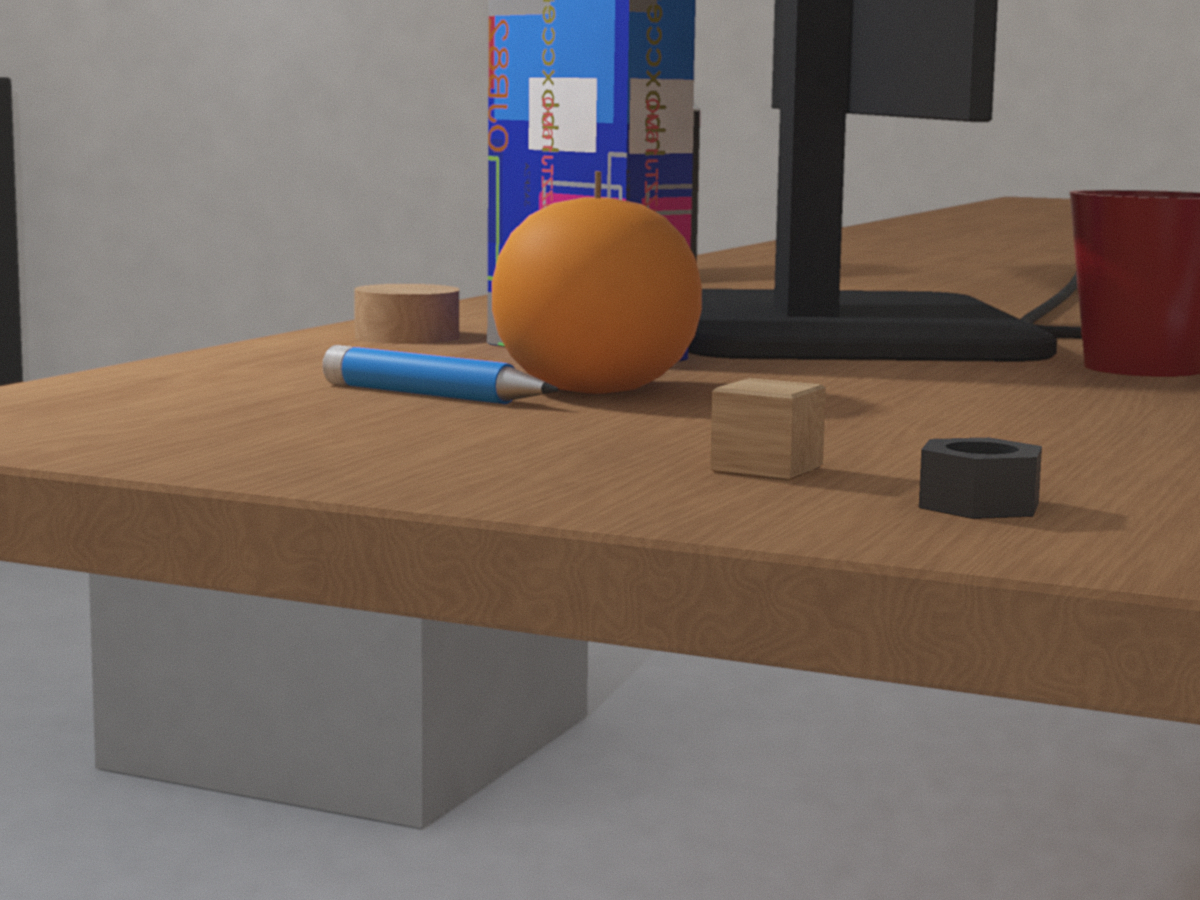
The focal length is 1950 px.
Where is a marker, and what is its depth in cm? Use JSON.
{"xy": [430, 375], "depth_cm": 73.5}
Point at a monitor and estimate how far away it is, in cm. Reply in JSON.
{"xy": [817, 94], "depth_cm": 92.1}
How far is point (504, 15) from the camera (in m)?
0.86
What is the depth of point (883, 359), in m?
0.86
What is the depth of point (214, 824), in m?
2.01
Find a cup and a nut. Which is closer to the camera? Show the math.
Cup: at (1138, 280), depth ≈ 81.4 cm
Nut: at (980, 477), depth ≈ 53.8 cm
Comparison: 53.8 < 81.4
Closer to the camera: nut
